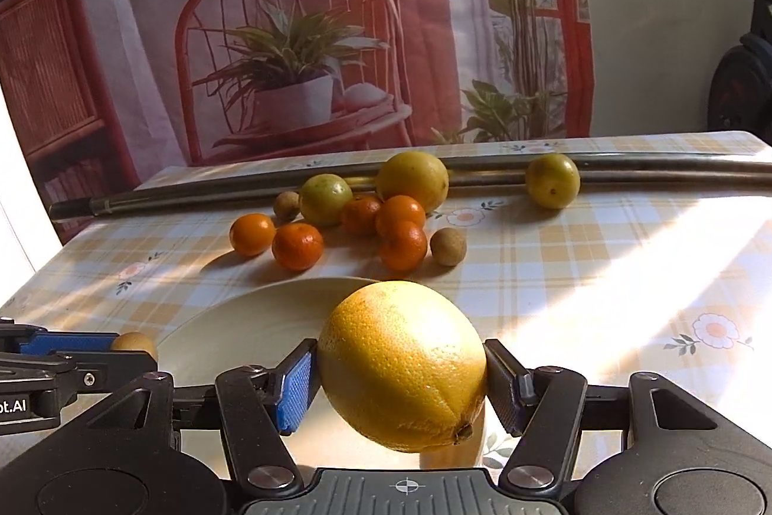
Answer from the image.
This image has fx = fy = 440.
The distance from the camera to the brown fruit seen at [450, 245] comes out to 12 in.
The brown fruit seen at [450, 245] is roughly 1 in across.
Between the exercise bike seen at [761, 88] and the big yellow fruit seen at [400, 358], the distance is 48 in.
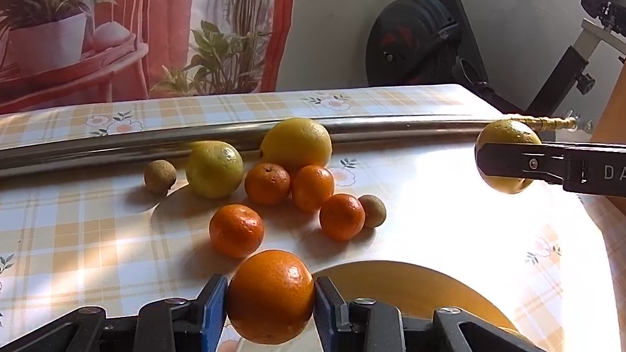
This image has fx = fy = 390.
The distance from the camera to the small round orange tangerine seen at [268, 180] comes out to 12 in.
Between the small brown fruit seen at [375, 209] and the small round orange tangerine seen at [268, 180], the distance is 4 in.
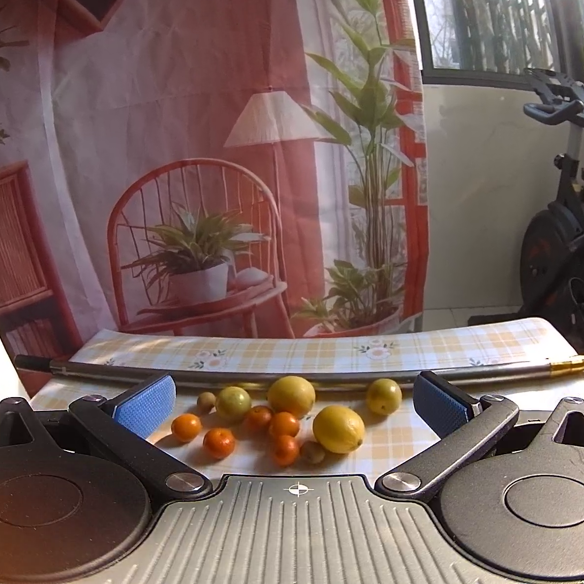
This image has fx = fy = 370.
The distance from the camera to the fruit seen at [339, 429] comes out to 15 in.
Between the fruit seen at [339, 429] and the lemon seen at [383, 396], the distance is 3 in.
